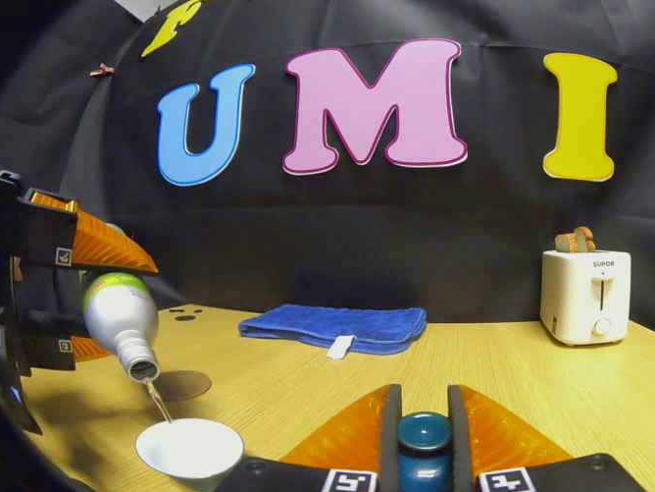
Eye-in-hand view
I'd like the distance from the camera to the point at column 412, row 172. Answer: About 60.1 cm.
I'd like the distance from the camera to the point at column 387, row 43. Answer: About 54.6 cm.
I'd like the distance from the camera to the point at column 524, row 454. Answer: About 6.4 cm.
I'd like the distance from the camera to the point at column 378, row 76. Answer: About 56.7 cm.
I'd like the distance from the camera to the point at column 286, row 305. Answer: About 77.9 cm.
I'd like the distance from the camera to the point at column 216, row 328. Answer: About 69.4 cm.
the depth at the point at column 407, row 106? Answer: About 56.4 cm.
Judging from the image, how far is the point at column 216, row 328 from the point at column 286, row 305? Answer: About 19.3 cm.
